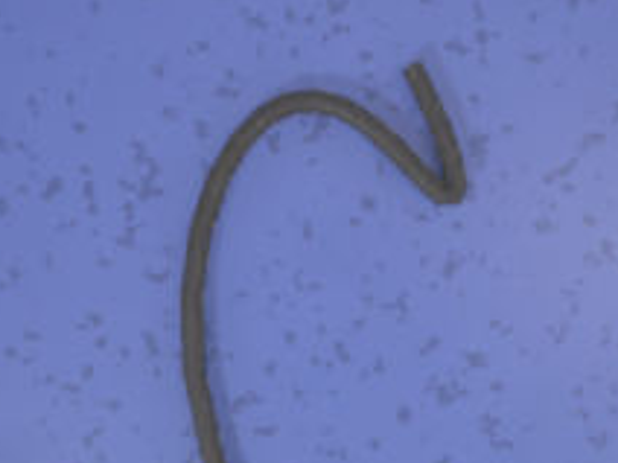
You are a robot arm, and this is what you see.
Depth of the spot at pixel (502, 353) from the viewer?

221 millimeters.

For this image, is the spot at pixel (406, 412) less than 110 millimeters away from the camera? (yes/no)

No.

How far away from the viewer does the spot at pixel (30, 214) sit?

222 millimeters.

Estimate how far from the lens the spot at pixel (278, 141) is.

221 millimeters.

If you measured straight from the spot at pixel (502, 353) to the spot at pixel (406, 412) with a ruler, what would you get?

32 millimeters.

